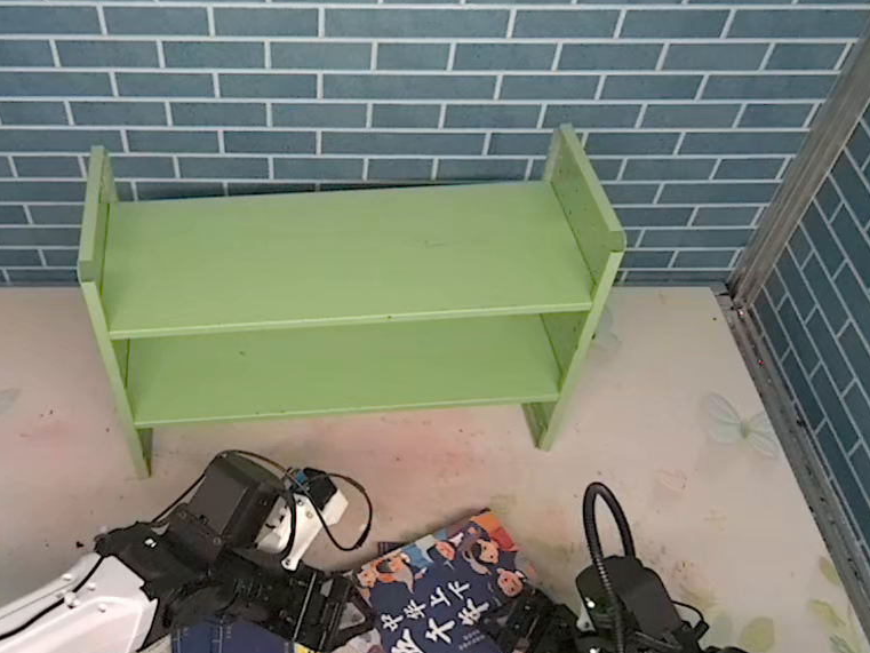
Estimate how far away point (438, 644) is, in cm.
85.5
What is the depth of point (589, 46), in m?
1.000
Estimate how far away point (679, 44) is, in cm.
99.4
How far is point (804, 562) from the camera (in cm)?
97.6
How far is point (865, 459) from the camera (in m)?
1.015
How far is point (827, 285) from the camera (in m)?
1.095
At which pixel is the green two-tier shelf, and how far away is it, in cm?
(230, 309), 82.9 cm
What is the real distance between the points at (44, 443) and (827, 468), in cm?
101.8
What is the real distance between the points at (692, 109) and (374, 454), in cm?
59.1
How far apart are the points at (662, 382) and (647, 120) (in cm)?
35.7
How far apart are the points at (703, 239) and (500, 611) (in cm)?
69.8
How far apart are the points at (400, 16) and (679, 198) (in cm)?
48.6
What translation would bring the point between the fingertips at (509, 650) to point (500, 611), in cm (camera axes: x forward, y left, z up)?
-3.7, 1.8, 5.1
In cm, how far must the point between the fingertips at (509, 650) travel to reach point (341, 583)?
24.2
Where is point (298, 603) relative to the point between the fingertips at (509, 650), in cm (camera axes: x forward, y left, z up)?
-13.8, 21.4, 8.8
